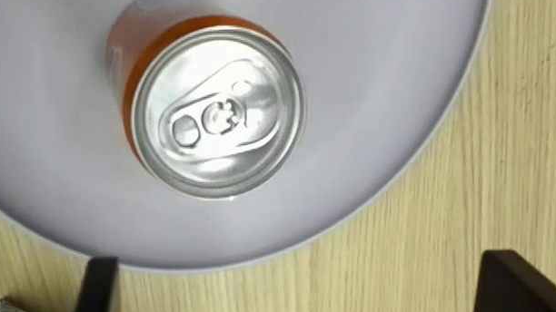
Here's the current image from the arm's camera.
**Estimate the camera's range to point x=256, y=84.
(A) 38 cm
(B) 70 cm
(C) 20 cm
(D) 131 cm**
C

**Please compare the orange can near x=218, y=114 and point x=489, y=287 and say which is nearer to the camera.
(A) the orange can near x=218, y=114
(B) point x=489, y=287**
B

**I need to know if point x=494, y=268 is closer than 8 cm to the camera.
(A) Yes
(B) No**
B

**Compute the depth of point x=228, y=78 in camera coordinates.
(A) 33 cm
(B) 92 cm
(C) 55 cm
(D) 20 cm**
D

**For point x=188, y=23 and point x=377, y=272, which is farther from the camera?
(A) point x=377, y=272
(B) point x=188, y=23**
A

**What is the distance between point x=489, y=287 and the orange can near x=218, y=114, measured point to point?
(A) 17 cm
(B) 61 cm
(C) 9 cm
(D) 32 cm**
C

